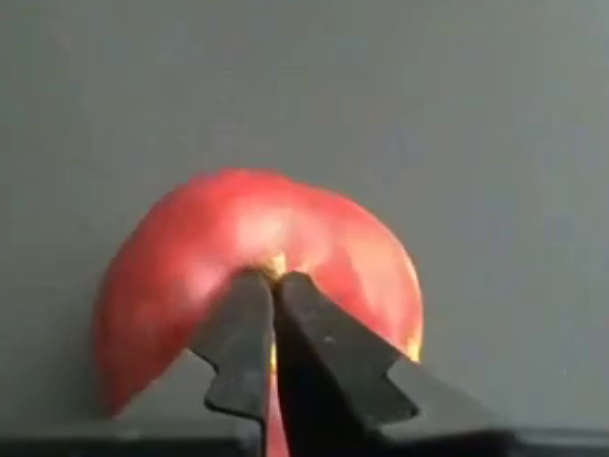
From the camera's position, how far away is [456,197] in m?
0.238

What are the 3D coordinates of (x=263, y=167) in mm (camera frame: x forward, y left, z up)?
(215, 15, 22)

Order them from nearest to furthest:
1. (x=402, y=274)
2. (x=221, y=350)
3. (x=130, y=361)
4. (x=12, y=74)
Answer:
(x=221, y=350) → (x=130, y=361) → (x=402, y=274) → (x=12, y=74)

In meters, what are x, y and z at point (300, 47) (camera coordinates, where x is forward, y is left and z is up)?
(0.236, 0.002, 0.072)

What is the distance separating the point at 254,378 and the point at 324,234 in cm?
5.6

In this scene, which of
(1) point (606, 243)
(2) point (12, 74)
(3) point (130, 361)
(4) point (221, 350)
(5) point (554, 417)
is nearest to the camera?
(4) point (221, 350)

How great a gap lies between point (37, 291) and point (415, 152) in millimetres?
146

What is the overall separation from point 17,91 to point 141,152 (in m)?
0.048

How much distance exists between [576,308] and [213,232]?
0.569 feet

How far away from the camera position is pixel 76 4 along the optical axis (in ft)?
0.690

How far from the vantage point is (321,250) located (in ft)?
0.390

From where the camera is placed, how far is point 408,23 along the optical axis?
0.843ft

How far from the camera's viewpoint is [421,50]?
0.835 feet

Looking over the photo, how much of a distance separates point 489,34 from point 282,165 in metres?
0.119

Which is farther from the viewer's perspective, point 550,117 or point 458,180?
point 550,117

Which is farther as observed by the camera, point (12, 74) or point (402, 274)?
point (12, 74)

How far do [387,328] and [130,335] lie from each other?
0.050 metres

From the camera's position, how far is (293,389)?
90 millimetres

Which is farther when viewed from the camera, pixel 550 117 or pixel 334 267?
pixel 550 117

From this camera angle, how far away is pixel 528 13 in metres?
0.281

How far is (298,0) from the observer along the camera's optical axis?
0.243m

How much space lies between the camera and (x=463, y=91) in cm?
25.5

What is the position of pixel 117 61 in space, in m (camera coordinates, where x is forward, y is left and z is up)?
(0.209, 0.068, 0.060)
